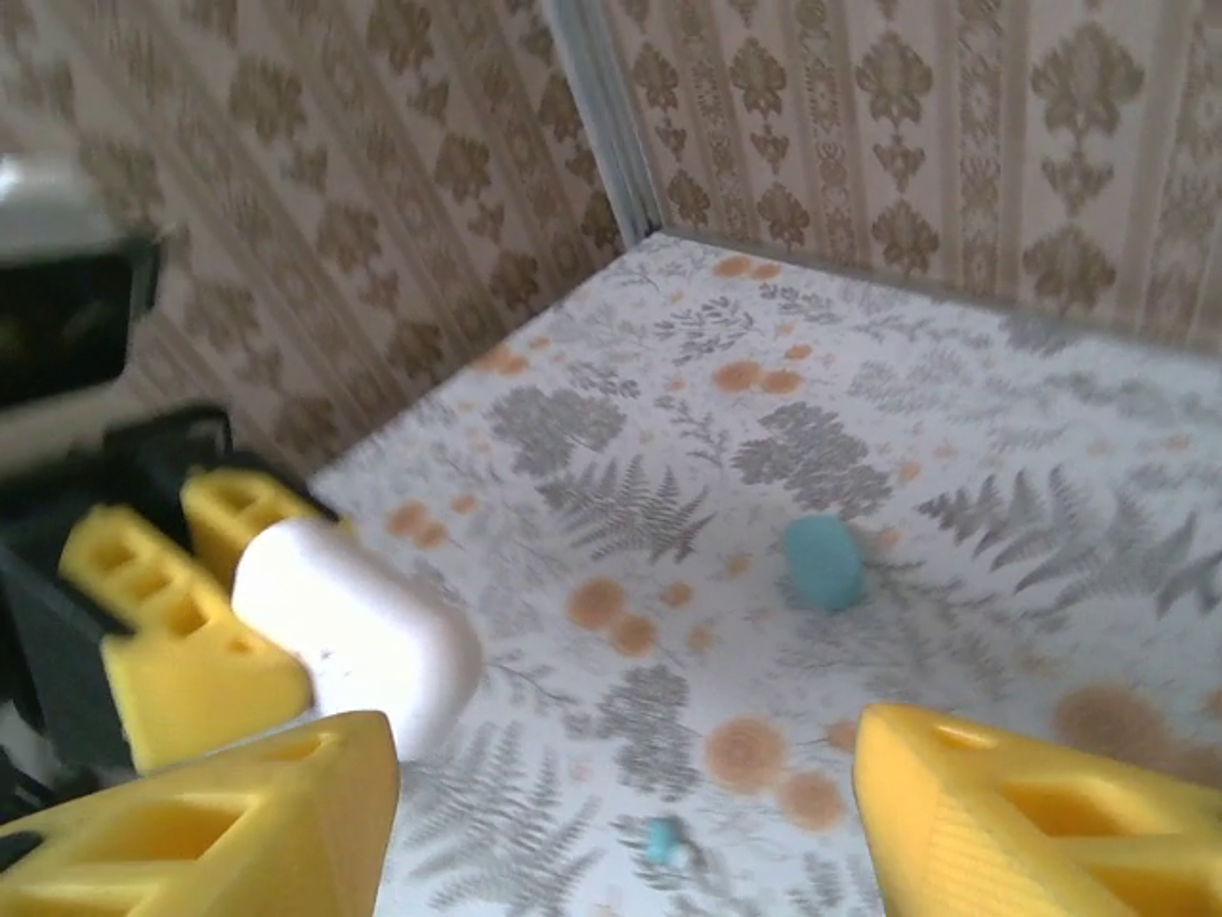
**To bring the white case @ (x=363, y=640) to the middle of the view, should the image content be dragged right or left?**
right

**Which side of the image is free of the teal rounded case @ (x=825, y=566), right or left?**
left

